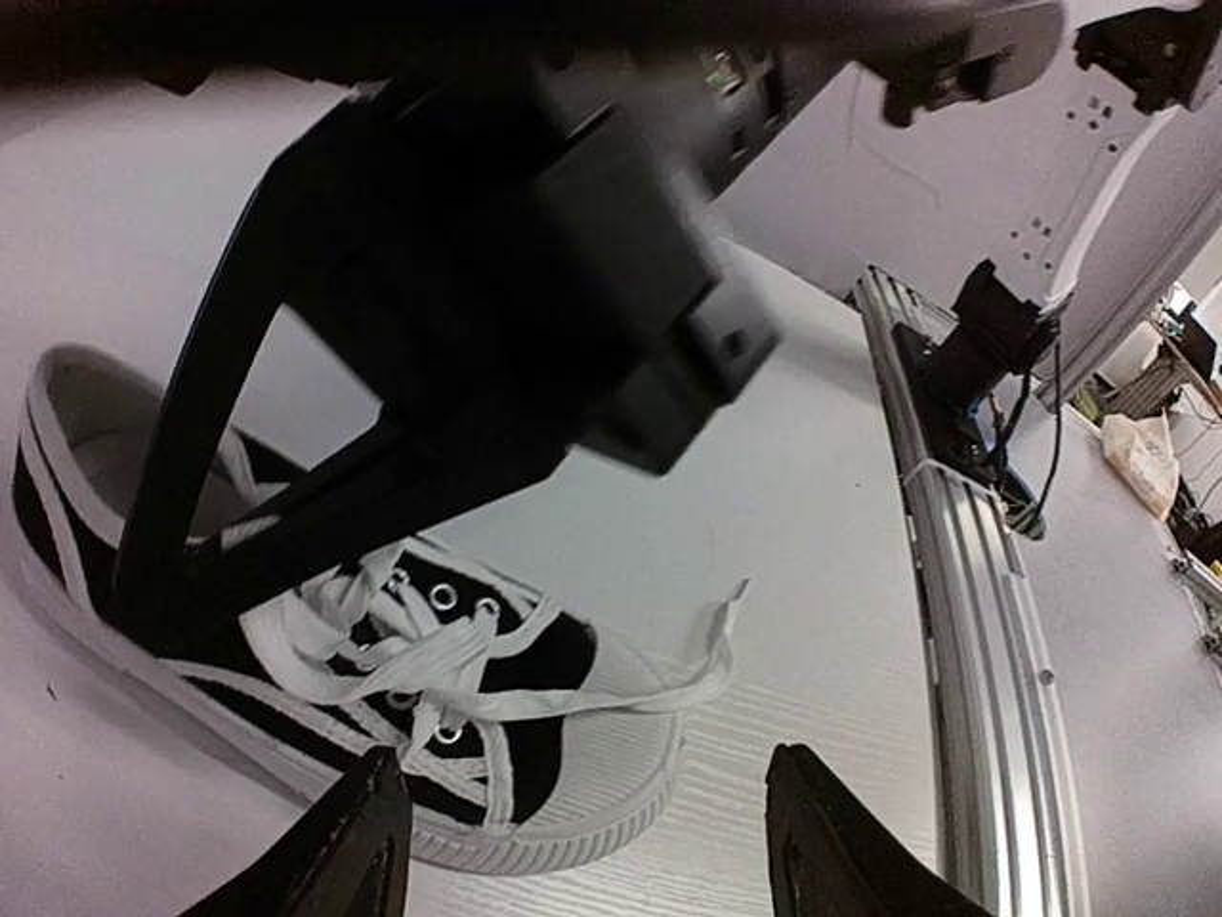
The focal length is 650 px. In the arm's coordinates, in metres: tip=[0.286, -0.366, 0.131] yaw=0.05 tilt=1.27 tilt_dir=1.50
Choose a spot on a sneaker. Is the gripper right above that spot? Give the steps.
Sneaker: pixel (531, 730)
Spot straight below the gripper: (448, 876)
Offset right in the picture ≈ 0.014 m
Offset up in the picture ≈ 0.042 m
Picture right, in the arm's axes = (cos(yaw), sin(yaw)) = (cos(0.05), sin(0.05)) = (0.999, 0.050)
Picture up, in the arm's axes = (-sin(yaw), cos(yaw)) = (-0.050, 0.999)
Move = offset right * picture right + offset up * picture up = 0.014 * (0.999, 0.050) + 0.042 * (-0.050, 0.999) = (0.012, 0.043) m
New position = tip + move = (0.286, -0.366) + (0.012, 0.043) = (0.298, -0.323) m
Length of the move = sqrt(0.012^2 + 0.043^2) = 0.045 m
Lined up (within 0.02 m)? 0.045 >= 0.02, so no
